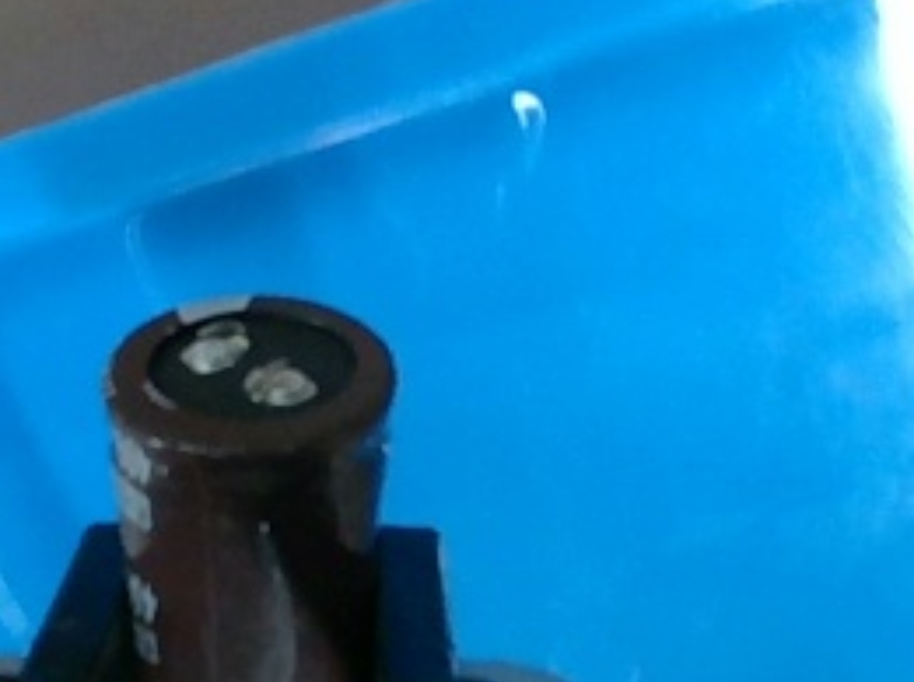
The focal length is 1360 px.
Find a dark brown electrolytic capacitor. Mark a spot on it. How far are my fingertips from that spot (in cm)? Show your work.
Where the fingertips would meet: at (258, 653), depth ≈ 16.4 cm
Dark brown electrolytic capacitor: at (243, 403), depth ≈ 12.8 cm
Forward = object depth − fingertip depth = 12.8 − 16.4 = -3.6 cm
Right of the fingertips ≈ 0.1 cm
Down from the fingertips ≈ -3.7 cm
Total distance = √(forward² + right² + down²) = √((-3.6)² + 0.1² + (-3.7)²) = 5.2 cm
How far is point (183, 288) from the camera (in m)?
0.233
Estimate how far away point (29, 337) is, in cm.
24.3
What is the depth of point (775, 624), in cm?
23.7
